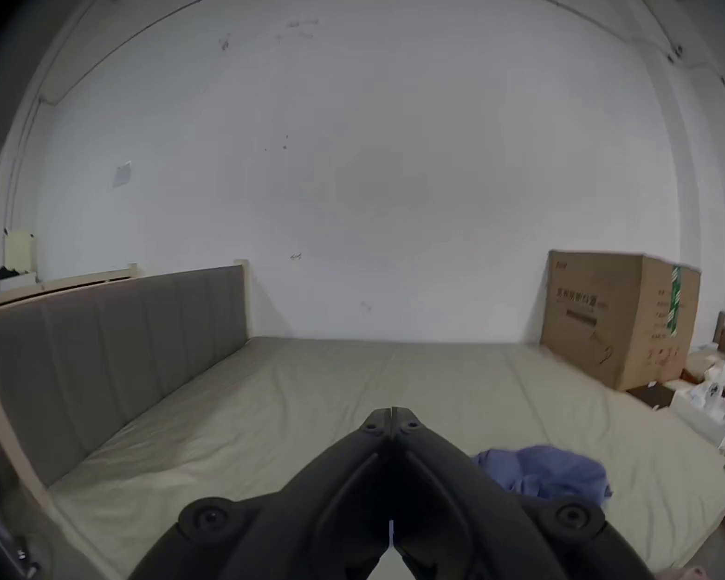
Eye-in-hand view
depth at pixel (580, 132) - 985 mm
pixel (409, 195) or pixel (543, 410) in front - pixel (543, 410)
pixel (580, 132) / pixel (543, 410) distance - 1527 mm
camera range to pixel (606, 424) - 436 mm
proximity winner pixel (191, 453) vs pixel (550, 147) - pixel (191, 453)
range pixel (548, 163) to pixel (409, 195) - 790 mm
